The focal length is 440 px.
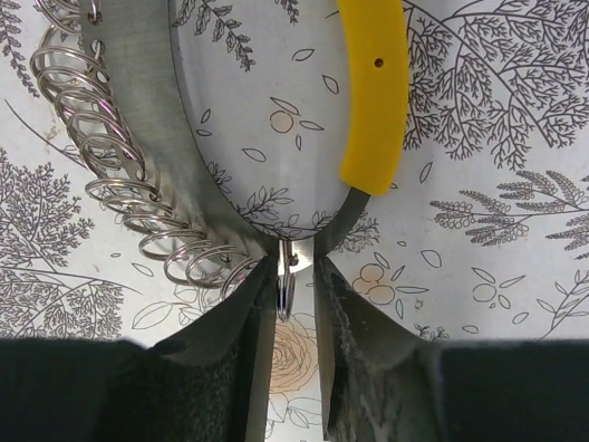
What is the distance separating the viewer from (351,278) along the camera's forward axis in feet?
0.520

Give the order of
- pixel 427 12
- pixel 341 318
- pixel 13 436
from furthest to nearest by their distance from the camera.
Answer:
pixel 427 12 > pixel 341 318 > pixel 13 436

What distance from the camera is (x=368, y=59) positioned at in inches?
4.88

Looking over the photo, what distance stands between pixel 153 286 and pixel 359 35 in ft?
0.375

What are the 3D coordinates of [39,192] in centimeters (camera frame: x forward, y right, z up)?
(15.5, -9.1, 1.0)

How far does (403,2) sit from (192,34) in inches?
2.48

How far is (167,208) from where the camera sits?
15.2 cm

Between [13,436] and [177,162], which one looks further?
[177,162]

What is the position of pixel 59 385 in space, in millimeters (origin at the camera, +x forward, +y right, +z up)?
(33, -17, -12)

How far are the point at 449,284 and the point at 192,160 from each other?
10.0cm

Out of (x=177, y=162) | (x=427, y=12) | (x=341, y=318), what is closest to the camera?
(x=341, y=318)

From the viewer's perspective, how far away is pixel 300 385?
0.179 meters

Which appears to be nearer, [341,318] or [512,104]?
[341,318]

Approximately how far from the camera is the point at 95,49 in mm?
133

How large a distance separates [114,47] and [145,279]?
0.082m

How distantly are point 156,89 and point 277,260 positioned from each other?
0.219 ft

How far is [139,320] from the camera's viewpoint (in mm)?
172

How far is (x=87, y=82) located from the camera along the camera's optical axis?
13.7 centimetres

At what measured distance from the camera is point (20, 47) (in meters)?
0.136

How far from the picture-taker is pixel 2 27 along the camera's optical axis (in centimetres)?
13.4

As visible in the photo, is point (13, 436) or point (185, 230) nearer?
point (13, 436)

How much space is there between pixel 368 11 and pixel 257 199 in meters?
0.068

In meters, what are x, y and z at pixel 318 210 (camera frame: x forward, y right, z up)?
(0.149, 0.008, 0.004)
